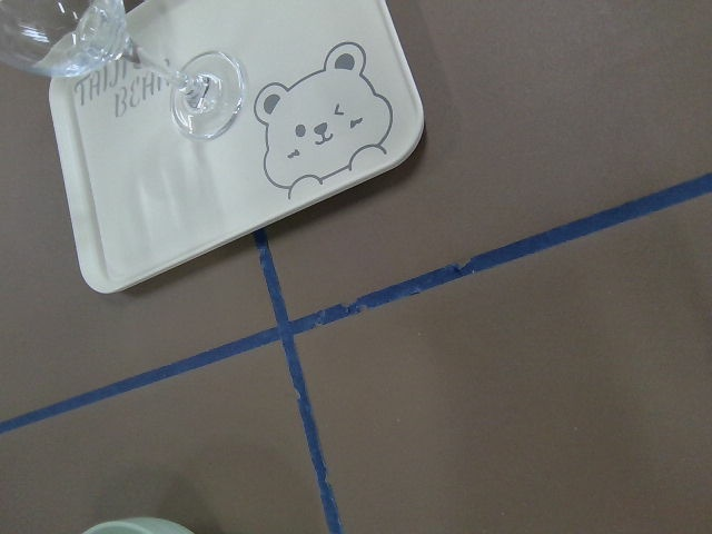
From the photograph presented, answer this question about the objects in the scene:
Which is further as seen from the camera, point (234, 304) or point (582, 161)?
point (234, 304)

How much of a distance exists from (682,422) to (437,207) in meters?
0.179

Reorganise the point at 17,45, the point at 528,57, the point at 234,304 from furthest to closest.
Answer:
the point at 234,304
the point at 528,57
the point at 17,45

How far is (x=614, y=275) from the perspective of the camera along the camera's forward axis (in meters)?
0.287

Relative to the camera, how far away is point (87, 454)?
0.428m

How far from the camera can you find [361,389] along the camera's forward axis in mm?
339

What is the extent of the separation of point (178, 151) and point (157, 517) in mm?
273

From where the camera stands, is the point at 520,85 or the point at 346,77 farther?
the point at 346,77

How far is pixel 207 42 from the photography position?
0.412 m

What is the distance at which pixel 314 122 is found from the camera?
1.204 ft

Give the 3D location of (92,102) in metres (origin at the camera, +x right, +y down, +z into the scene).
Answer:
(-0.235, -0.145, 0.457)

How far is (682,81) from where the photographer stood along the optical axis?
0.281 m

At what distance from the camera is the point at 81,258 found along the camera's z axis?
431 millimetres

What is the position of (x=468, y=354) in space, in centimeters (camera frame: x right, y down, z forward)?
(6.8, 5.4, 31.4)

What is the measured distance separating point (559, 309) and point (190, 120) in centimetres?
30.8

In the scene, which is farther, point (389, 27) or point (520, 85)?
point (389, 27)

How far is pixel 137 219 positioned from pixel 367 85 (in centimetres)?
22.0

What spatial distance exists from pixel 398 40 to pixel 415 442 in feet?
0.860

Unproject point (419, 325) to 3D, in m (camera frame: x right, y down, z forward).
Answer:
(0.040, 0.038, 0.327)

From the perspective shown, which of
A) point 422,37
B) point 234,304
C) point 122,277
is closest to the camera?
point 422,37

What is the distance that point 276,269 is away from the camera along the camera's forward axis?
1.219 ft

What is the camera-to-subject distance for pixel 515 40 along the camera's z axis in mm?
319

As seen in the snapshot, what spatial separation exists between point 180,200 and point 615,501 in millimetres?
358
